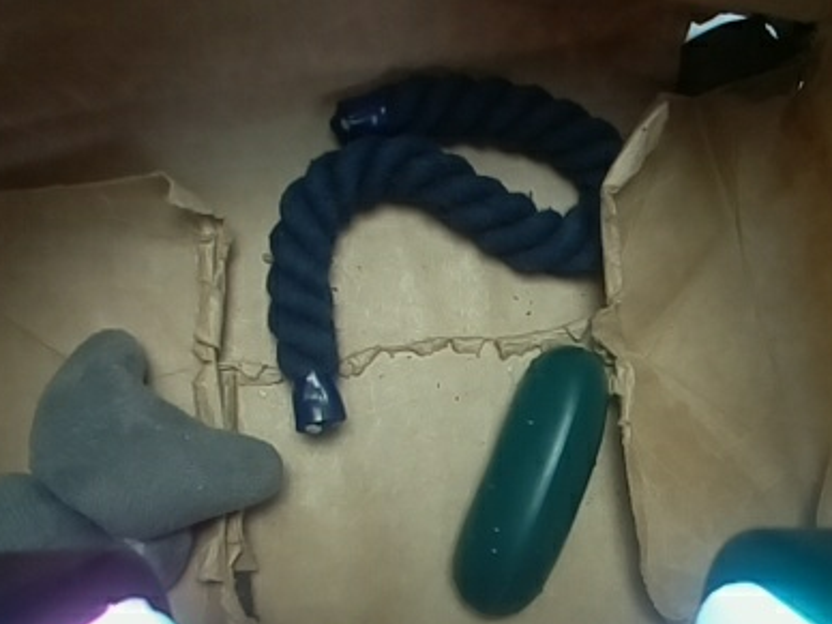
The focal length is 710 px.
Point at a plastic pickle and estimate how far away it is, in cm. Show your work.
Position in the image: (532, 481)
Edge pixels: (481, 613), (588, 349)
Apparent size = √((588 - 481)² + (613 - 349)²) = 285 px
Real size ≈ 7.4 cm
Distance from the camera = focal length × real size / apparent size = 710 × 7.4 / 285 = 18.4 cm
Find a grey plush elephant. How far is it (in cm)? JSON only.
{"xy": [127, 444], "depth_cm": 15.0}
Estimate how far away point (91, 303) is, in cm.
18.7
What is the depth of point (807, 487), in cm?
19.6
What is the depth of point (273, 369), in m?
0.190
